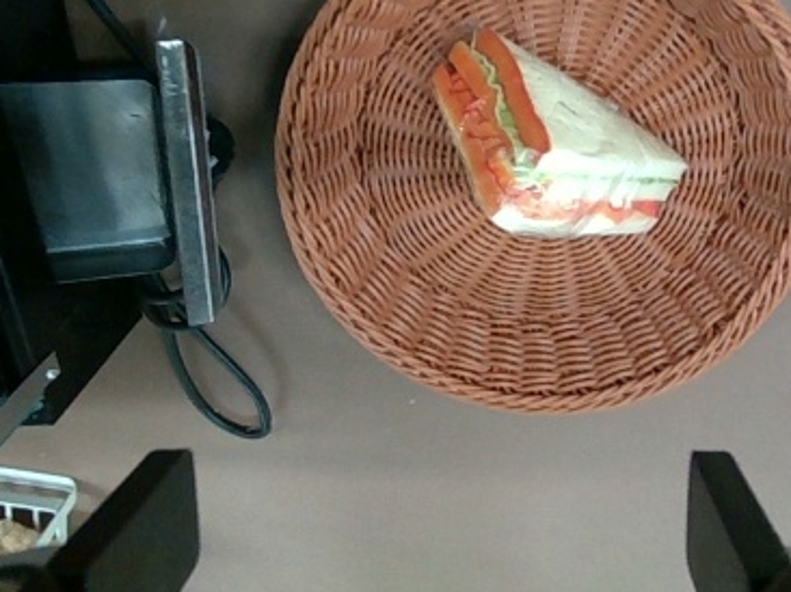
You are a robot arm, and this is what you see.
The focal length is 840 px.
**Test item: indicate whether the round wicker basket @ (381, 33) is located left or right of the gripper.**
Left.

**Test item: indicate whether the sandwich is located left or right of the gripper.**
Right.

**Determine if the end effector, advanced 0.23 m along its pointing direction, would still be short of the round wicker basket.**
Yes.

